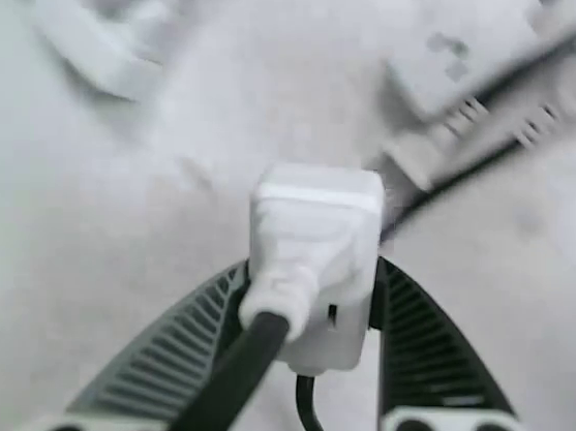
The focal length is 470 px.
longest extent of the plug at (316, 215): 0.06 metres
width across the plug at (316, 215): 0.03 metres
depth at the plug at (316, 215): 0.11 metres
